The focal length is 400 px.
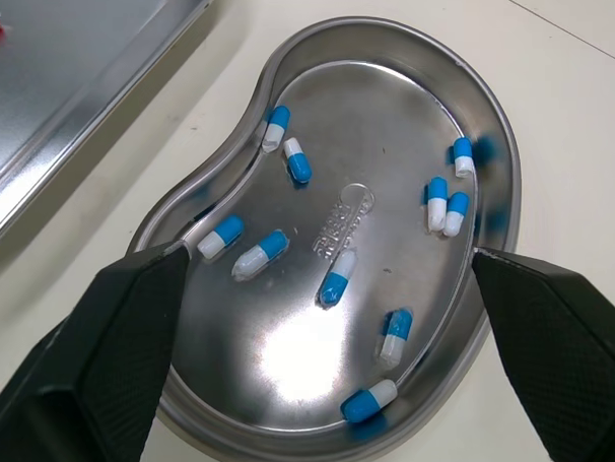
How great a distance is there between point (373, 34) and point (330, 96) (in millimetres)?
33

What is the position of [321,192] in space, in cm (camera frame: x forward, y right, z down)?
(16.4, 0.5, -1.6)

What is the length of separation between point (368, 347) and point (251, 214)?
2.64 inches

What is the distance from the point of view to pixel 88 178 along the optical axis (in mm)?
150

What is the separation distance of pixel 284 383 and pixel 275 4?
17.4 centimetres

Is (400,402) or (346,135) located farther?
(346,135)

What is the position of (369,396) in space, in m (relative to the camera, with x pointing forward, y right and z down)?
(0.133, 0.021, 0.056)

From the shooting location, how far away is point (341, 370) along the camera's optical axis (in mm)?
142

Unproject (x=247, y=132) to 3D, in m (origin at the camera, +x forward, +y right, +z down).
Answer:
(0.143, -0.022, -0.036)

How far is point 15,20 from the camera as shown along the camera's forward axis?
0.547ft

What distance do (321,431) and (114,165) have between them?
12.4 centimetres

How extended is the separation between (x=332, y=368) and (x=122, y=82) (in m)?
0.128

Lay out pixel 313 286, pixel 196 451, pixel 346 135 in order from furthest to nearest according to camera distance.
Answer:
pixel 346 135
pixel 313 286
pixel 196 451

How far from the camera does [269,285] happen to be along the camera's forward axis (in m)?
0.148

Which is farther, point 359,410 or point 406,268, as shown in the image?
point 406,268

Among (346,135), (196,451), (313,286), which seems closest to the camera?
(196,451)

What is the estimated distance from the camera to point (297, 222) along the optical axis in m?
0.158

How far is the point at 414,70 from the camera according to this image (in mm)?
184

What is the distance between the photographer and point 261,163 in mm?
161

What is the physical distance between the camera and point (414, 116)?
184mm

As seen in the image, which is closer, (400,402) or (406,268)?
(400,402)

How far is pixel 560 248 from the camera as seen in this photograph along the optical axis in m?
0.177

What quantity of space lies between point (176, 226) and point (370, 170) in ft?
0.279
